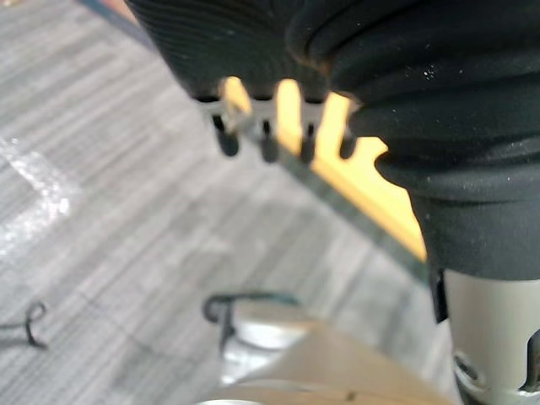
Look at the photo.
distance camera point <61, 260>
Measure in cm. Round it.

45 centimeters

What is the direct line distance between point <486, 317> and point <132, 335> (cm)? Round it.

51 centimeters

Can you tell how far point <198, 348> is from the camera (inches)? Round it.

18 inches

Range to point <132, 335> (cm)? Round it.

44 centimeters

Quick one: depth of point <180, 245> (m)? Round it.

0.50 meters

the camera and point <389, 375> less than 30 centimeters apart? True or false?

True

